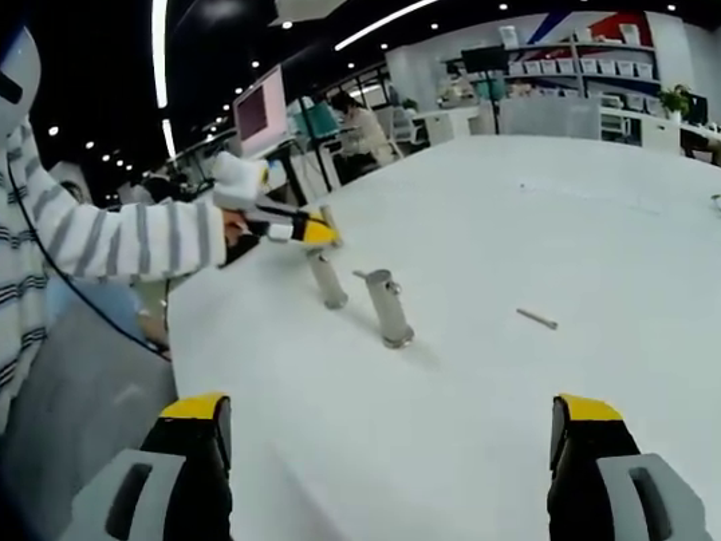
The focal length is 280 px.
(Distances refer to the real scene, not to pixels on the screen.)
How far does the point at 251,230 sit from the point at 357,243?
154mm

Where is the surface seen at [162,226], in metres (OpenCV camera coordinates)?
(-0.263, -0.058, 0.308)

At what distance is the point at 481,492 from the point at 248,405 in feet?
0.63

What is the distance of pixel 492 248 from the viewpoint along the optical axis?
30.0 centimetres

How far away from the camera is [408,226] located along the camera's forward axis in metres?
0.41

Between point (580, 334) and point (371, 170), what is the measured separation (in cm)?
244.8

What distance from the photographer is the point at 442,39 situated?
154.46 inches

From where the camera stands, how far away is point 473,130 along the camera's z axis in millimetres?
3278

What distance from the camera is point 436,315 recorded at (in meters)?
0.24

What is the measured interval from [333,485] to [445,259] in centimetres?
25.4

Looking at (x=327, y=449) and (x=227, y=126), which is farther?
(x=227, y=126)

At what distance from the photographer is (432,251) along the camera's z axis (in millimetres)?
333

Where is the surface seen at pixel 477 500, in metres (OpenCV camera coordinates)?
(0.059, 0.122, 0.104)

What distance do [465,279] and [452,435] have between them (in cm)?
16.3

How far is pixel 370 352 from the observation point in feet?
0.75

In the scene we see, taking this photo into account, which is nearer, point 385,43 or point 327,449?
point 327,449

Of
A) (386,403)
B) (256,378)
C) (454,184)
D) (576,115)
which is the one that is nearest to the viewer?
(386,403)

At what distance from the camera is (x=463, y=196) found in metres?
0.46

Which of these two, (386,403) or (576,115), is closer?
(386,403)

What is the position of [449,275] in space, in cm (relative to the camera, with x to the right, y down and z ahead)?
(9.1, 0.5, 28.3)

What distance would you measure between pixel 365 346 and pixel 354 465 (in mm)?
106

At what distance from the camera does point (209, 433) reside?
7.3 centimetres

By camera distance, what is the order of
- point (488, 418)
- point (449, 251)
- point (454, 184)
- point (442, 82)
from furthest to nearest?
1. point (442, 82)
2. point (454, 184)
3. point (449, 251)
4. point (488, 418)
